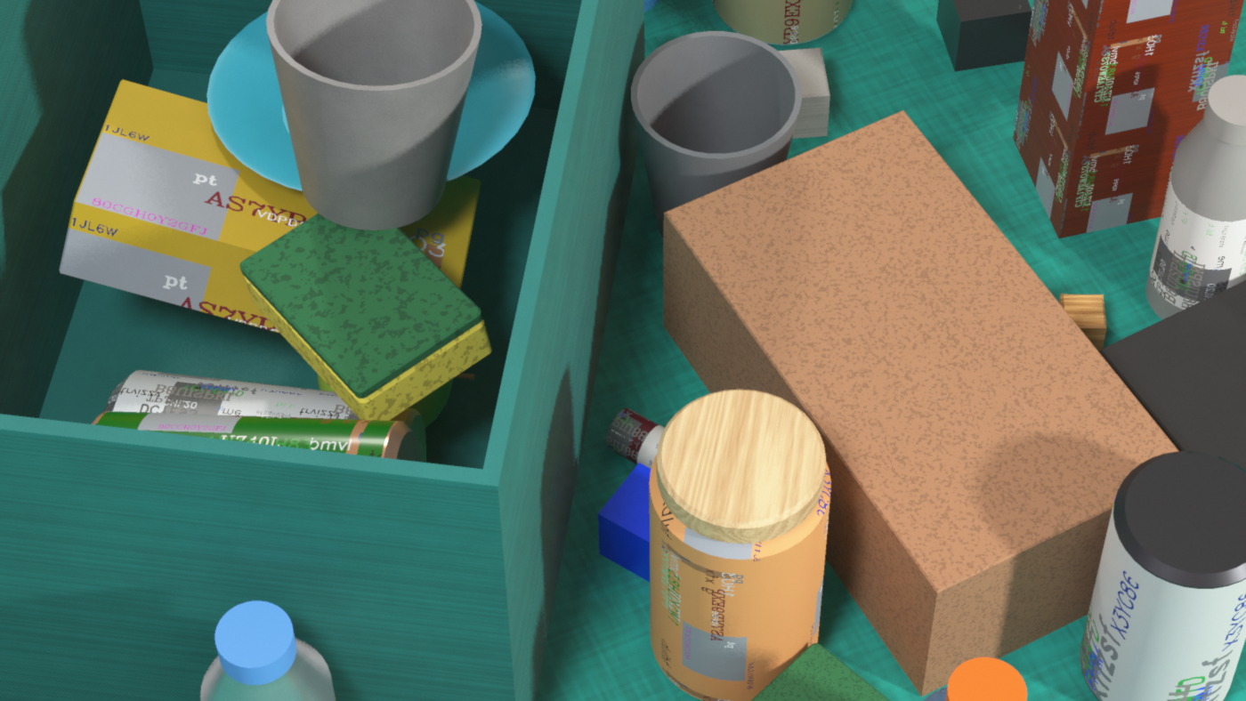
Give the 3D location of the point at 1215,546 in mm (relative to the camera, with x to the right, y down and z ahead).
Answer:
(236, 78, 1128)

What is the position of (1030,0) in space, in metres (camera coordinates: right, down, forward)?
(0.213, -0.183, 1.475)

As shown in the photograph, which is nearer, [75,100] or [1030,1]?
[75,100]

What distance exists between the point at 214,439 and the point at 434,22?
0.242 metres

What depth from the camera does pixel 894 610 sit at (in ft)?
3.982

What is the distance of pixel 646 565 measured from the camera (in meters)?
1.254

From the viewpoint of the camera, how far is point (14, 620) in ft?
3.816

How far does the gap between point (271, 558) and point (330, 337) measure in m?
0.115

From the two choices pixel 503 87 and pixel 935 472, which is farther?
pixel 503 87

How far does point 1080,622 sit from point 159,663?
0.402 meters

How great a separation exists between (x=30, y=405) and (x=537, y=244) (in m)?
0.322

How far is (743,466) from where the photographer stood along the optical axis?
1.127 metres

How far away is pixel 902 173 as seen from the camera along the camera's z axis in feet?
4.240

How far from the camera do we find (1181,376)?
50.27 inches

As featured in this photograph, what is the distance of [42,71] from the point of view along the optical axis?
1266 mm

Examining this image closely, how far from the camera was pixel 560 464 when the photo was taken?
4.019 ft
